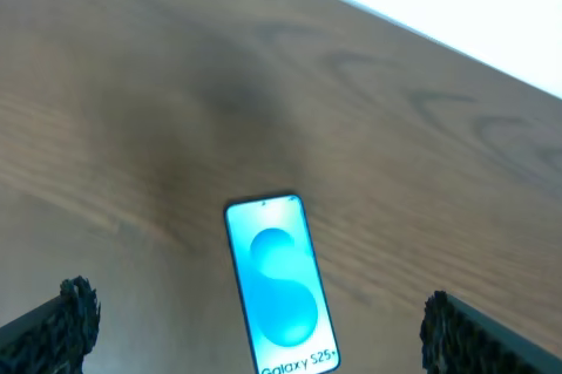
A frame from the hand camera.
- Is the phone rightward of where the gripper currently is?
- yes
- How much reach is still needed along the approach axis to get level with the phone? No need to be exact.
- 18 cm
